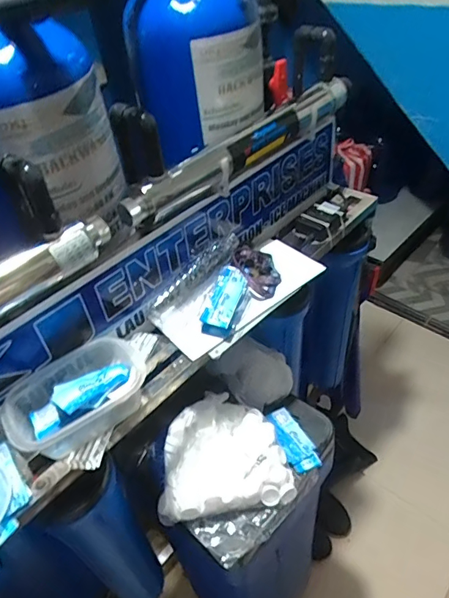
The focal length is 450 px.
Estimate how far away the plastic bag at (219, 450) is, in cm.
78.2
